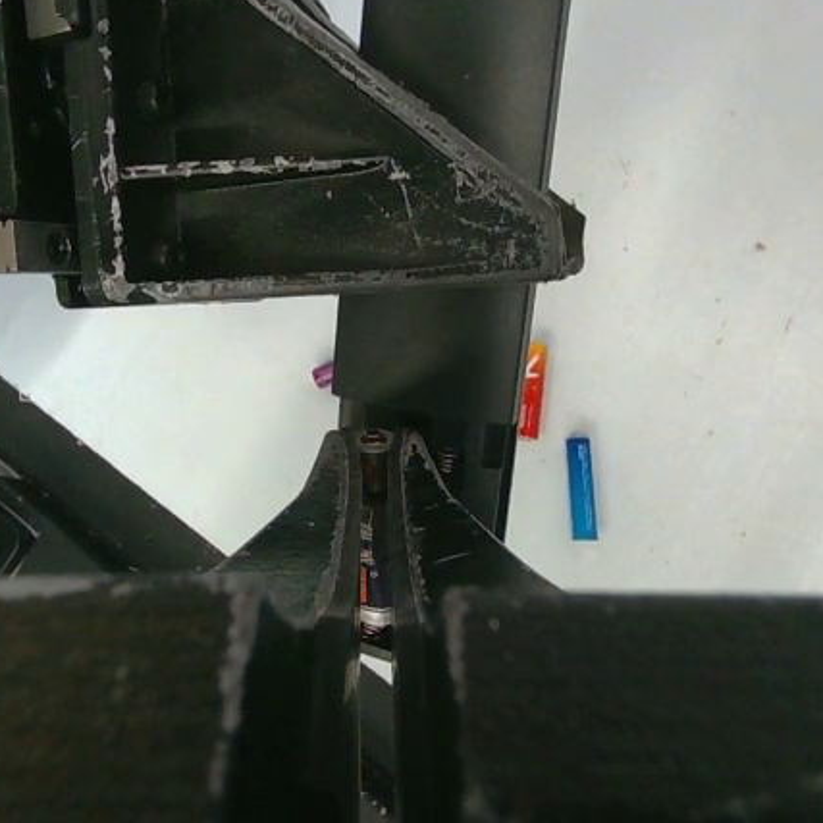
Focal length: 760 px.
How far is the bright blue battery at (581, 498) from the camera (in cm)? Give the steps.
Physical size ~ 4.3 cm
Edges: (577, 436), (585, 540)
Apparent size = sqrt((585 - 577)**2 + (540 - 436)**2) = 104 px
Distance = focal length * physical size / apparent size = 760 * 4.3 / 104 = 31.4 cm
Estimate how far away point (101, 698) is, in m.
0.03
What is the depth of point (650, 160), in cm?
35.0
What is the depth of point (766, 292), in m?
0.32
